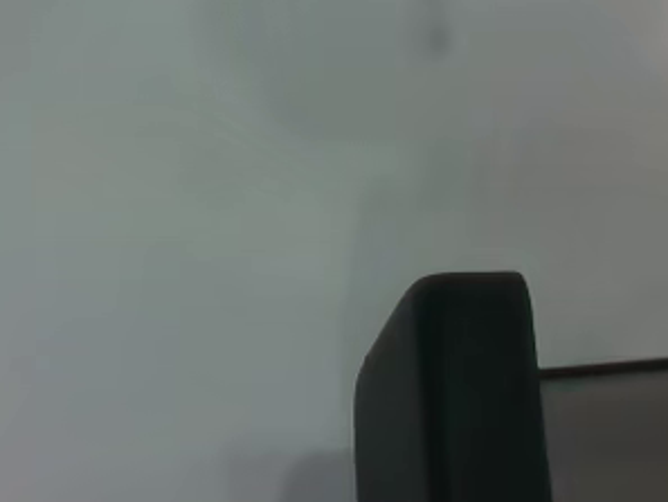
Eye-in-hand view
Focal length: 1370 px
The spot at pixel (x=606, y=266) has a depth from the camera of 32.0 centimetres.
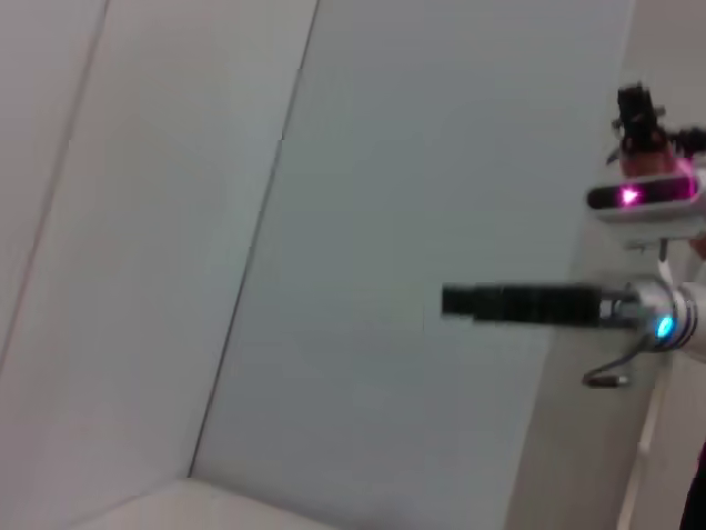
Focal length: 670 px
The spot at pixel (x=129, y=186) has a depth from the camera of 58.3 centimetres.
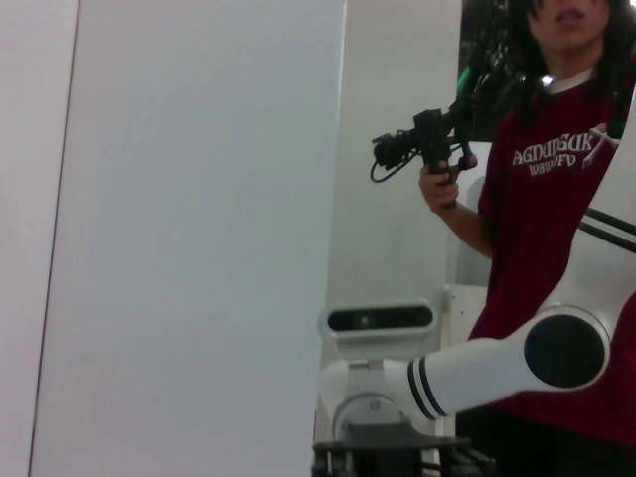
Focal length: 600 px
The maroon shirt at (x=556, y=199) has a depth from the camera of 103.9 centimetres.
